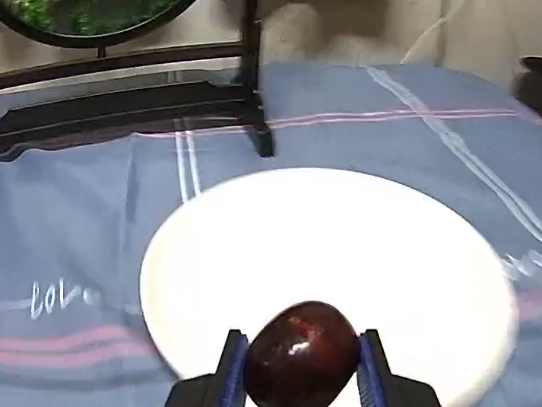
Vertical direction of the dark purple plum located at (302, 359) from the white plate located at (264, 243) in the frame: down
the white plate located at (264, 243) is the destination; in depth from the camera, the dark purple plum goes farther
